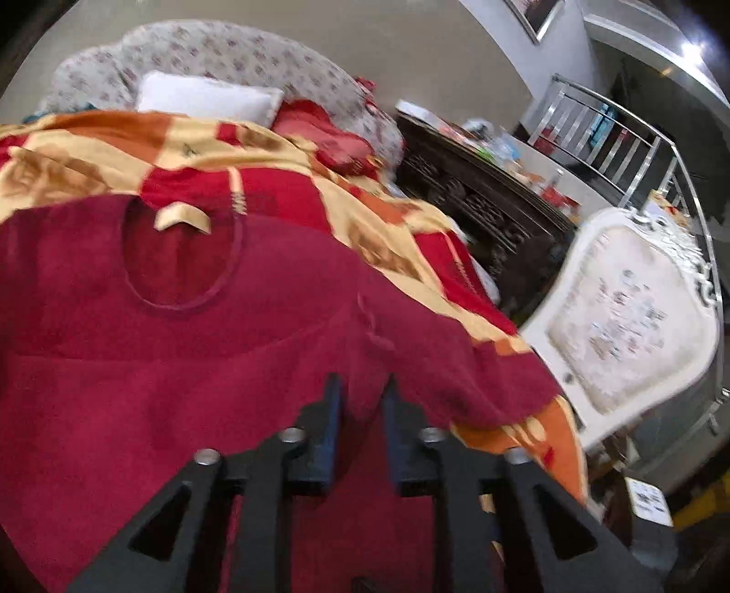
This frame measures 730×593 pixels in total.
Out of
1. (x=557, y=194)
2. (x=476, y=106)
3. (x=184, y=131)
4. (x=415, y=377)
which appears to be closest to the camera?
(x=415, y=377)

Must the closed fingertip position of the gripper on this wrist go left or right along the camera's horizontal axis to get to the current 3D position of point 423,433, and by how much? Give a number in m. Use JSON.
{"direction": "right", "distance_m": 0.019}

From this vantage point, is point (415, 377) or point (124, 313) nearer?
point (124, 313)

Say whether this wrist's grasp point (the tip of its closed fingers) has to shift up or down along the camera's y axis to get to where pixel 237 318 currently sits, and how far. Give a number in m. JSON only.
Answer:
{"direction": "up", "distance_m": 0.026}

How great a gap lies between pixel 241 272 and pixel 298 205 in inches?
7.18

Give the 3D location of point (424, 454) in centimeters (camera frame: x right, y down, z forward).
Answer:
(1.8, 4.4, 7.3)

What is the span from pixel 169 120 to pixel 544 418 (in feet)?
2.364

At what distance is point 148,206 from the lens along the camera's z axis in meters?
0.164

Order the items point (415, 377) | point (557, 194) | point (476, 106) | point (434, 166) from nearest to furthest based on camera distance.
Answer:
point (415, 377) < point (557, 194) < point (434, 166) < point (476, 106)

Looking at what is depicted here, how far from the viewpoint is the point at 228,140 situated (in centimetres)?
34.8

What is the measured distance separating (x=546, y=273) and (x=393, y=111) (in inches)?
42.19

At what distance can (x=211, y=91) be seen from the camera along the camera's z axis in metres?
0.479

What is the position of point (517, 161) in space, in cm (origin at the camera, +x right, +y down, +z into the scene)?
(97.6, -91.3, 140.9)

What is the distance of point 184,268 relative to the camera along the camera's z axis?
0.539 feet

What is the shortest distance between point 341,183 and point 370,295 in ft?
1.373

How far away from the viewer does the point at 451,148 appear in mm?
996

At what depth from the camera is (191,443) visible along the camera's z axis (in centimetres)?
11.2

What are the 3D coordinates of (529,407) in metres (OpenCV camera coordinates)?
(0.213, 0.130, 0.295)

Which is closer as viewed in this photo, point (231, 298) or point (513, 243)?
point (231, 298)

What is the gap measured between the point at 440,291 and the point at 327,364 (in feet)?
1.216

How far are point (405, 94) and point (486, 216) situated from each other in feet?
2.667

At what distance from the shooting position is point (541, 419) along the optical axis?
0.998 feet

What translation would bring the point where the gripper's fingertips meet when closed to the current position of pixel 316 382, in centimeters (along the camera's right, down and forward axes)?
(-2.8, 1.1, 3.0)

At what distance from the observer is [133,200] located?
0.150 m

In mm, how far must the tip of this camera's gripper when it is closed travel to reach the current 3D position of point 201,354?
96

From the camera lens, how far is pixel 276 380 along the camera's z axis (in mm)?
154

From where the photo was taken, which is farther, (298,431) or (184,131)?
(184,131)
